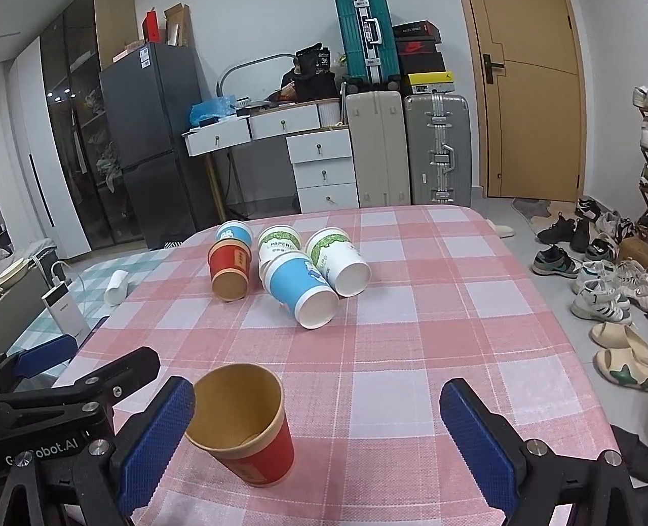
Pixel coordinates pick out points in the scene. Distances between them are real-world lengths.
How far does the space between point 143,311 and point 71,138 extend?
247.8 cm

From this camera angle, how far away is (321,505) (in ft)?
0.57

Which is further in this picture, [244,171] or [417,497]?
[244,171]

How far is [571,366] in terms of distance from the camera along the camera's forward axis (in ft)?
0.74

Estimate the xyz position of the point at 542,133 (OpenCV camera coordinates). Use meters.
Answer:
(1.611, -1.014, 1.744)

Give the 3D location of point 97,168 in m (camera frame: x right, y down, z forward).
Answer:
(-1.793, -0.815, 1.923)

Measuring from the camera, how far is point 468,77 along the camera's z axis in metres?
1.70

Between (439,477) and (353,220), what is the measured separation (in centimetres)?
53.1

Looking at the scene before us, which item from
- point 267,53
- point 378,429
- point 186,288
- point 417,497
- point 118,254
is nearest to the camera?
point 417,497

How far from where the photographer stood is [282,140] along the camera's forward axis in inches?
80.98

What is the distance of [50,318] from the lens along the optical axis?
729 mm

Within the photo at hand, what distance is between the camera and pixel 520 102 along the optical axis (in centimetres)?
168.4

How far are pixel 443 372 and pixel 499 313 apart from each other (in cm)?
11.8

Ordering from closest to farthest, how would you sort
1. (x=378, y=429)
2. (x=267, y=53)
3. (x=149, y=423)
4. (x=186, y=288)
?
(x=149, y=423), (x=378, y=429), (x=186, y=288), (x=267, y=53)

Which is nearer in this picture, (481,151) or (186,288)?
(186,288)

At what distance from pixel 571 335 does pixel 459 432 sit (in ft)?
3.58

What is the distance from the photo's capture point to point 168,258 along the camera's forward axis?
2.152 ft

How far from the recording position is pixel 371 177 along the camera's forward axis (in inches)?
65.67

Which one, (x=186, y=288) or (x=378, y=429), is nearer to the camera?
(x=378, y=429)

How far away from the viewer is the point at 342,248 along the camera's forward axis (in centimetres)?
40.2

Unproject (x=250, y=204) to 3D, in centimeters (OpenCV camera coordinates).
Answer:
(-56.4, -45.9, 234.3)

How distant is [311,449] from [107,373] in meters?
0.17

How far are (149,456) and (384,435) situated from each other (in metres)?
0.20
